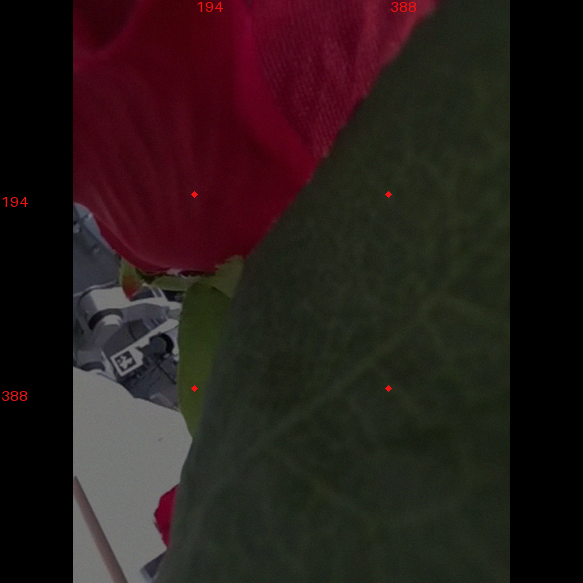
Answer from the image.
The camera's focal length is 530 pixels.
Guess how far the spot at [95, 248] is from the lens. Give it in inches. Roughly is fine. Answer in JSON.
{"result_in": 209}

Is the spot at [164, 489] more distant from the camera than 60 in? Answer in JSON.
{"result": false}

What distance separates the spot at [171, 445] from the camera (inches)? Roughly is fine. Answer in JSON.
{"result_in": 33}

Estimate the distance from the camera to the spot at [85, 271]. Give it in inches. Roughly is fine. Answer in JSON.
{"result_in": 178}

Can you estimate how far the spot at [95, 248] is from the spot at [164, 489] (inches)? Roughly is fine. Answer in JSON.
{"result_in": 192}

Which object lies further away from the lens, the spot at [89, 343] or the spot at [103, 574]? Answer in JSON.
{"result": "spot at [89, 343]"}

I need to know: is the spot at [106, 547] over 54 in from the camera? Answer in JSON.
{"result": false}

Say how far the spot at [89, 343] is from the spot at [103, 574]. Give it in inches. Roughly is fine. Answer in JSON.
{"result_in": 63}

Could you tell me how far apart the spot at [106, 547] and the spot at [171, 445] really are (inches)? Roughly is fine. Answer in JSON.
{"result_in": 9}

